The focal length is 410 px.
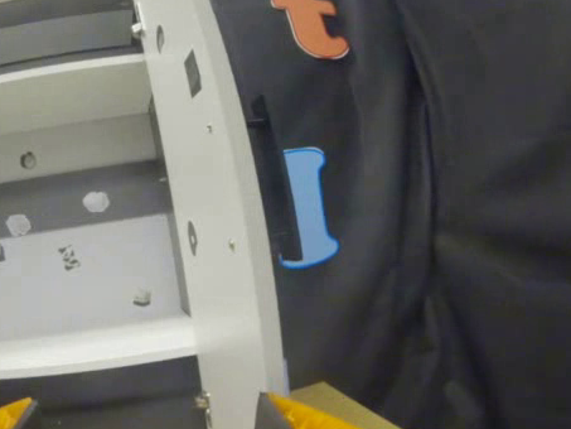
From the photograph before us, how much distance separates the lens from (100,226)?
732 mm

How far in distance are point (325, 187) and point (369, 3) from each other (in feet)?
2.256

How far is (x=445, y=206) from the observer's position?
1077 millimetres

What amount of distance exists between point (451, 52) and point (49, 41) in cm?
99.8

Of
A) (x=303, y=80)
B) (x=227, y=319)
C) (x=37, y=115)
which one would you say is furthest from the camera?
(x=303, y=80)

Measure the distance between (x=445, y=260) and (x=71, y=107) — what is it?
39.96 inches

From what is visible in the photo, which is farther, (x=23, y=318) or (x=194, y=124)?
(x=23, y=318)

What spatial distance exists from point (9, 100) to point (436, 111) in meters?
1.039

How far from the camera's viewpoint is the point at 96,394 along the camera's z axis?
0.731 metres

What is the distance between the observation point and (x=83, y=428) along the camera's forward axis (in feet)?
2.200

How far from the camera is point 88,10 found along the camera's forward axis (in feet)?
1.777

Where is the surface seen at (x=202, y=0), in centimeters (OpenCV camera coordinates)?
(-5.0, -19.1, 27.4)

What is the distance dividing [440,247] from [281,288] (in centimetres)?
48.8

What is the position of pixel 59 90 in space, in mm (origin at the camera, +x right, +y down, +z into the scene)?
(-320, -220, 509)

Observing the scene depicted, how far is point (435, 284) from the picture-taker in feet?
3.695

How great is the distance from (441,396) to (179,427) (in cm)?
87.0

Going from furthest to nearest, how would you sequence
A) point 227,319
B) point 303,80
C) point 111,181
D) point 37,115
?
1. point 303,80
2. point 111,181
3. point 37,115
4. point 227,319

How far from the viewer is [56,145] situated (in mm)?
697

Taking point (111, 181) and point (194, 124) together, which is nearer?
point (194, 124)

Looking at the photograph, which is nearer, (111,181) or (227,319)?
(227,319)

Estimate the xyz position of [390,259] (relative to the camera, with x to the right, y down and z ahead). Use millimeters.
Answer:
(288, 128, 1064)

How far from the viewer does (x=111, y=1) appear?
1.769ft

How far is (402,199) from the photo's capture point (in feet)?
3.510
